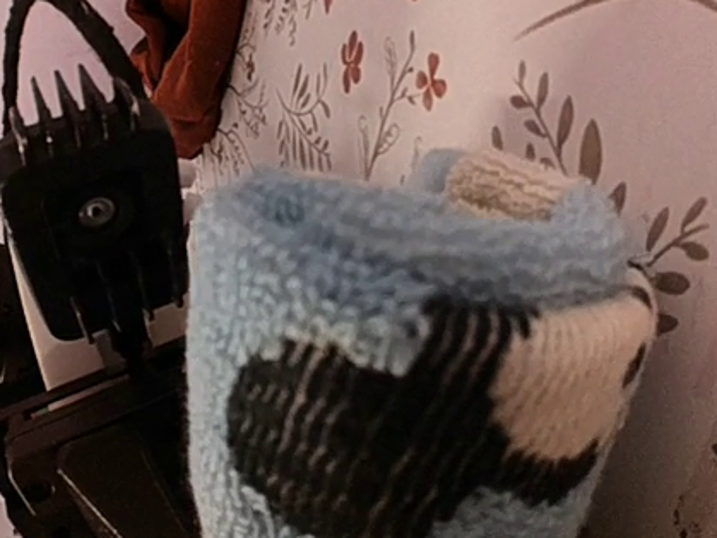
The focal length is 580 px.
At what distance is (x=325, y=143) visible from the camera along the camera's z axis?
0.591 feet

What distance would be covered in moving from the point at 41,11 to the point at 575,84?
57.0 centimetres

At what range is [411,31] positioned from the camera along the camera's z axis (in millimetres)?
126

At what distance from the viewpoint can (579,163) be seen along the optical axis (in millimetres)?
84

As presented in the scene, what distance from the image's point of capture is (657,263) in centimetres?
7.1

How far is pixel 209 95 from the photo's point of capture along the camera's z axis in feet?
1.04

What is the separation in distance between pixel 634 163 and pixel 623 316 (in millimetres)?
31

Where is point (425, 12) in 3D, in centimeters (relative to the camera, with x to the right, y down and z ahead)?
(1.5, -5.6, 11.9)

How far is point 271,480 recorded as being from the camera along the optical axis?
0.05 metres

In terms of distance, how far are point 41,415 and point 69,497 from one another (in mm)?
23

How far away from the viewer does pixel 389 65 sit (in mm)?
137

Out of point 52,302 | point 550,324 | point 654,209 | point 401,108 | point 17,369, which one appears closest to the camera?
point 550,324

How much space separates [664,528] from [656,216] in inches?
1.77

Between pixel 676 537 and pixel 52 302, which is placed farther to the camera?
pixel 52 302

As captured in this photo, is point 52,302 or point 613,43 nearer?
point 613,43

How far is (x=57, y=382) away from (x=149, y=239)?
0.07m

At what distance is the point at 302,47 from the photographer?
0.647 feet

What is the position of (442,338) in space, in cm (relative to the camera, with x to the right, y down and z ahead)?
(0.7, 0.6, 4.7)

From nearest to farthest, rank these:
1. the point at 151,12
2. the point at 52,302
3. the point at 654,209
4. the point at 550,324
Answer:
the point at 550,324, the point at 654,209, the point at 52,302, the point at 151,12

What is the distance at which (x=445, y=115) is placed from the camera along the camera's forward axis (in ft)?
0.38

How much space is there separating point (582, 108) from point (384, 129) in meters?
0.07

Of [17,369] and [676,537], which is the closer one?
[676,537]

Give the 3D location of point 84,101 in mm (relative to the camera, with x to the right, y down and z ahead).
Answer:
(-51, -30, 97)
